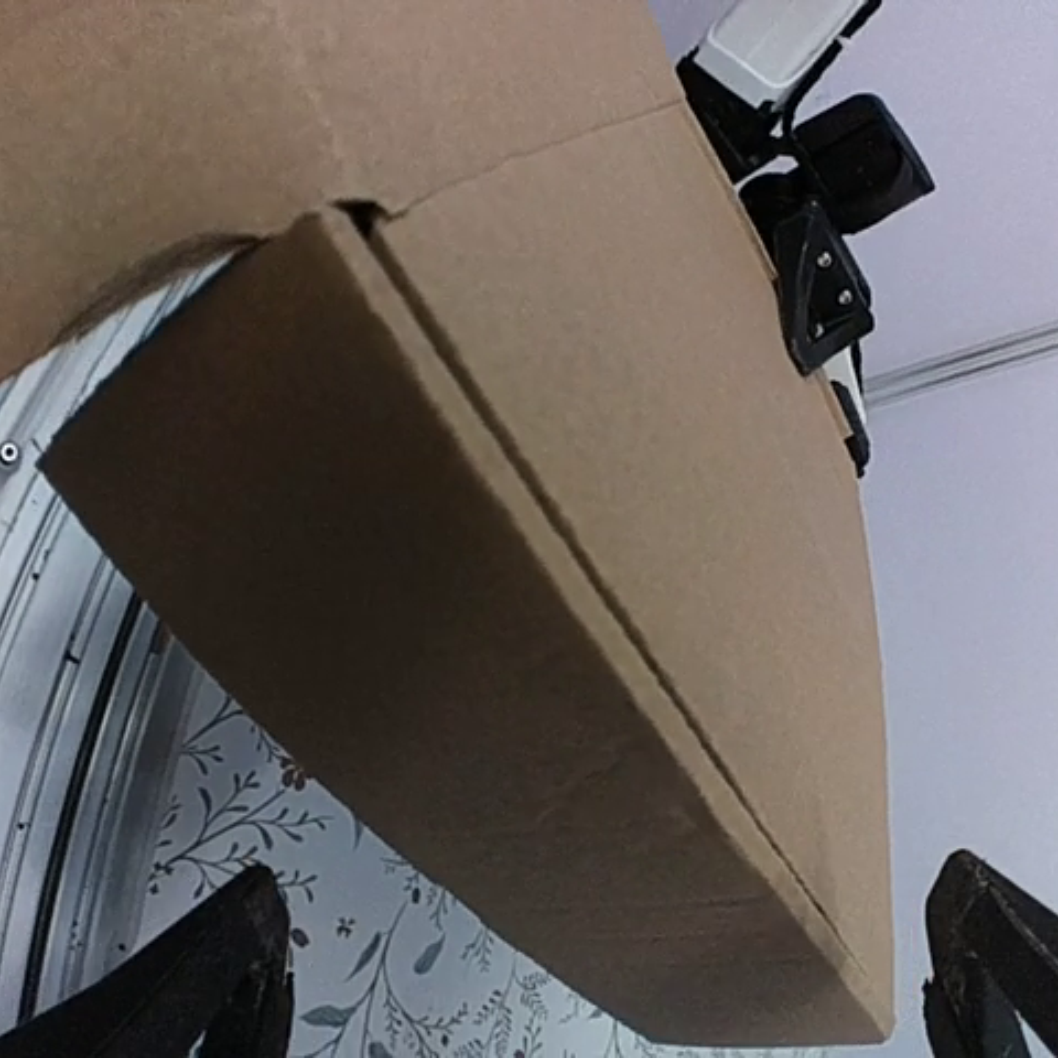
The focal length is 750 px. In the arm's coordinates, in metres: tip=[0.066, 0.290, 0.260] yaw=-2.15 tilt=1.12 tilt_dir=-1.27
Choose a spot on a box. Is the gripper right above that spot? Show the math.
Box: pixel (479, 479)
Going straight down, the gripper lands at: (515, 900)
Offset right in the picture ≈ -0.041 m
Offset up in the picture ≈ 0.046 m
Picture right, in the arm's axes = (cos(yaw), sin(yaw)) = (cos(-2.15), sin(-2.15)) = (-0.547, -0.837)
Picture up, in the arm's axes = (-sin(yaw), cos(yaw)) = (0.837, -0.547)
Move = offset right × picture right + offset up × picture up = -0.041 × (-0.547, -0.837) + 0.046 × (0.837, -0.547) = (0.061, 0.009) m
Target = tip + move = (0.066, 0.290) + (0.061, 0.009) = (0.127, 0.299) m
Distance to move = √(0.061² + 0.009²) = 0.062 m
Lined up (within 0.02 m)? 0.062 ≥ 0.02, so no
